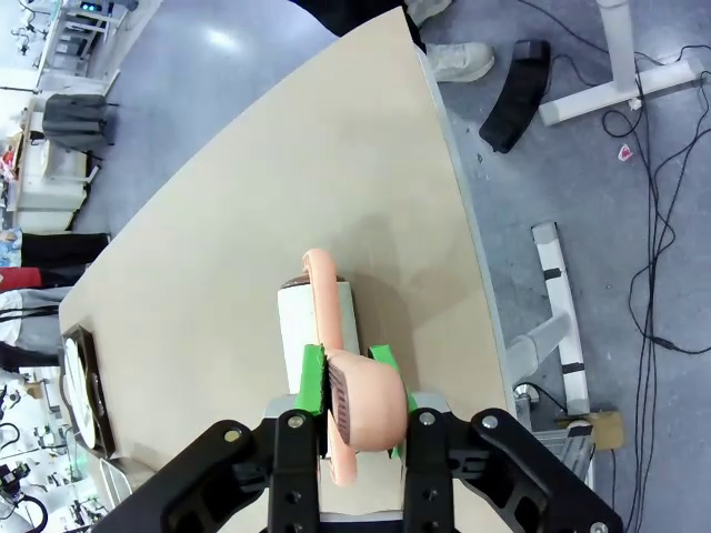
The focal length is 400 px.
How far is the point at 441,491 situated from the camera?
80mm

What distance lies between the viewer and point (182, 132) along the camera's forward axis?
2159 millimetres

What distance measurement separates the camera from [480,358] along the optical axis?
0.681 ft

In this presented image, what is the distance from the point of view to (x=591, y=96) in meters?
0.84

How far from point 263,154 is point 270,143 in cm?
1.1

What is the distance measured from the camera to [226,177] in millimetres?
351

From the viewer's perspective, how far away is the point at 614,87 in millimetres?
787

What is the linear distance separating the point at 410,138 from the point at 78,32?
6.13 meters

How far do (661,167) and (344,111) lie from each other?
92.5cm

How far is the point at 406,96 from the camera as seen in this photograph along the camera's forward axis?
0.23m

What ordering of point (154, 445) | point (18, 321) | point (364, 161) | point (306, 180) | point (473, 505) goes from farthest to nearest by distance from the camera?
point (18, 321) > point (154, 445) > point (306, 180) > point (364, 161) > point (473, 505)

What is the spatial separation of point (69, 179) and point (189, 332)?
14.183 ft

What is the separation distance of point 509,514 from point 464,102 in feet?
3.97

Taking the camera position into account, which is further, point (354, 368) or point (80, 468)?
point (80, 468)

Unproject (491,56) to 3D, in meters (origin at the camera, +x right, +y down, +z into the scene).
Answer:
(0.399, -0.649, 1.038)

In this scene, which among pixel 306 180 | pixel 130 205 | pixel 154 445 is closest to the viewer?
pixel 306 180

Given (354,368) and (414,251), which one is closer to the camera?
(354,368)

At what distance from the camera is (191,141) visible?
2083 millimetres

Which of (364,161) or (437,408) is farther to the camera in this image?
(364,161)

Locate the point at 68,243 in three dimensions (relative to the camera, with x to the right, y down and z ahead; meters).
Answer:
(-2.600, -0.255, 2.927)

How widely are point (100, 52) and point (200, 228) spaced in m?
5.45

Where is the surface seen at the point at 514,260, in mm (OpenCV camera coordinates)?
(427, -32, 1041)

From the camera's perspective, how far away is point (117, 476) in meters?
0.56
